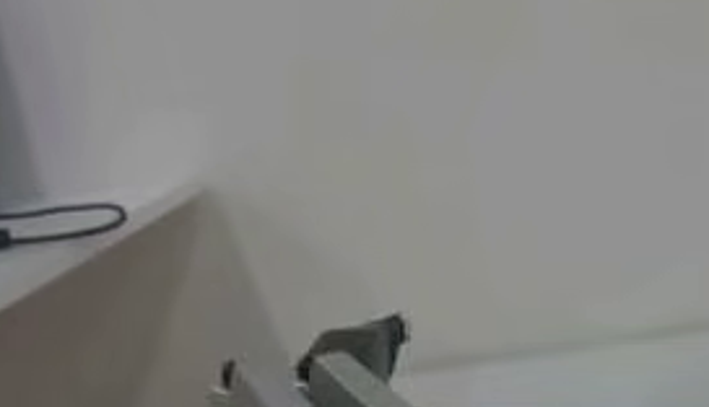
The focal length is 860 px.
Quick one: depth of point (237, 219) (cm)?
78.8 cm

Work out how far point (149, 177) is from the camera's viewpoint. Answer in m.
0.800 m

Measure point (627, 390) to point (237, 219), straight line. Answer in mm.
364 mm

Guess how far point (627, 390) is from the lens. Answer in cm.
63.9 cm

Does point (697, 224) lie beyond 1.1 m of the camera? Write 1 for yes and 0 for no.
0

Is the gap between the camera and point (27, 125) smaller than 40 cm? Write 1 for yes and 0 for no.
0

